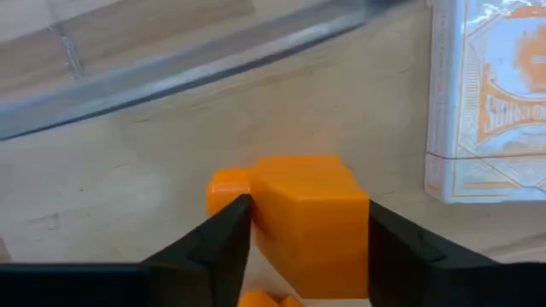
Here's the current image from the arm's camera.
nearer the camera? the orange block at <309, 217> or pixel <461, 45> orange block at <309, 217>
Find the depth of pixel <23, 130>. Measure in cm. 14.0
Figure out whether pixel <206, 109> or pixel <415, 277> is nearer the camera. pixel <415, 277>
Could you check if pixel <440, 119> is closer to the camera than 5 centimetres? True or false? false
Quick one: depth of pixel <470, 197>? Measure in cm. 11.3
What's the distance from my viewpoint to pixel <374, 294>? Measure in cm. 8.2
